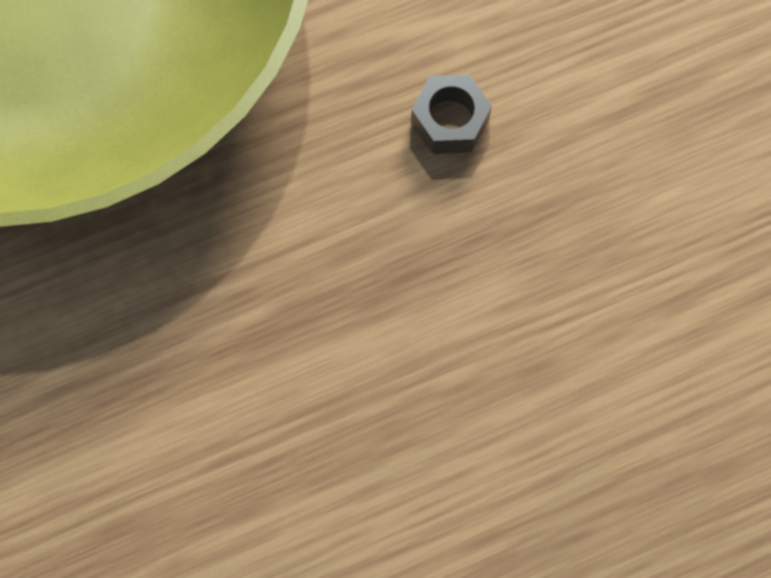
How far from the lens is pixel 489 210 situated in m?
0.379

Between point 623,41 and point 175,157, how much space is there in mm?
114

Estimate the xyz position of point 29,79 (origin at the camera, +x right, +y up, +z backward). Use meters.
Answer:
(-0.083, 0.049, -0.382)

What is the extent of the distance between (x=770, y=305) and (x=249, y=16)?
0.445 feet

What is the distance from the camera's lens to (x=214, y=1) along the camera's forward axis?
38.5 cm

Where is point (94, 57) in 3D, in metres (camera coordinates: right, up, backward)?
(-0.068, 0.054, -0.384)

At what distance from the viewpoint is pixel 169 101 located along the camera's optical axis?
37.6 centimetres

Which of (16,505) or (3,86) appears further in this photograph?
(3,86)

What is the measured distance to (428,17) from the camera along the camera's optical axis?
1.289ft

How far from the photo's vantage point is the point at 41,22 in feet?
1.268

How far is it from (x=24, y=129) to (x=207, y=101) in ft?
0.147

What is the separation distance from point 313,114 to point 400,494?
0.092 m

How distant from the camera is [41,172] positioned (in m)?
0.368

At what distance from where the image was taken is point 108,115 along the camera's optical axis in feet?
1.245

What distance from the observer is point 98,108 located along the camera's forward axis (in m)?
0.380
